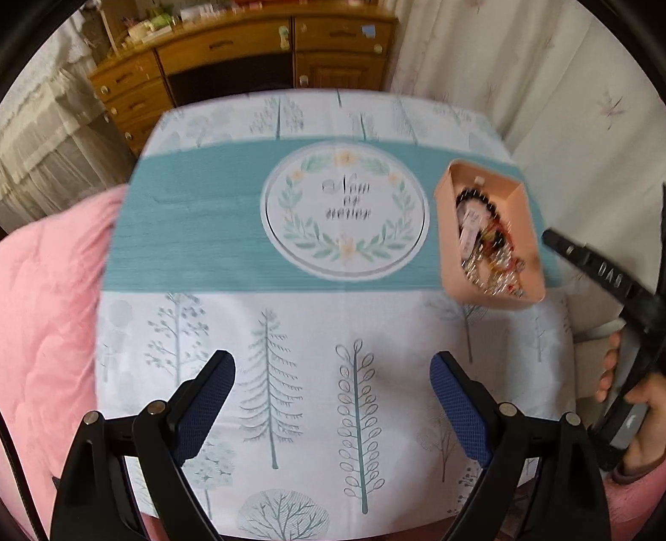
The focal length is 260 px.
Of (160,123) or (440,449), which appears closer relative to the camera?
(440,449)

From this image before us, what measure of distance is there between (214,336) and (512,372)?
0.34 metres

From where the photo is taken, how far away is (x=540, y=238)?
1.045 feet

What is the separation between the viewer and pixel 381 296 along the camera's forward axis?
26.8 cm

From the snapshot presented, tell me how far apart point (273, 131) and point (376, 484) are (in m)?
0.47

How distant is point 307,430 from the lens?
0.21 metres

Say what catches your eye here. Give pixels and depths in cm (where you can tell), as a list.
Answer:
- peach open box (518,215): 29.5 cm
- pink quilt (38,335)
- cloth (203,233): 28.2 cm

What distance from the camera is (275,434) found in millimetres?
211

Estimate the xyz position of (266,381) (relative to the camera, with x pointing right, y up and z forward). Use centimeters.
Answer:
(-6.4, -10.7, 23.0)

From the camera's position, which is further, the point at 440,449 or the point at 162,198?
the point at 162,198

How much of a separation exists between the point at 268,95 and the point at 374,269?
14.66 inches

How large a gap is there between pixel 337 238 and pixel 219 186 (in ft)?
0.56

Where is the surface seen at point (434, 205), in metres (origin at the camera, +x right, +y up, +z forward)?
(0.131, 0.086, 0.316)

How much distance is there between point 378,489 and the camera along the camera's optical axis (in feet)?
0.64

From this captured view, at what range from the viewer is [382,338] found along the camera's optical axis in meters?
0.25

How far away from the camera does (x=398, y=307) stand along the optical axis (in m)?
0.27

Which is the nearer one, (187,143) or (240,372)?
(240,372)

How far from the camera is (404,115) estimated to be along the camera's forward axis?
38.5 centimetres
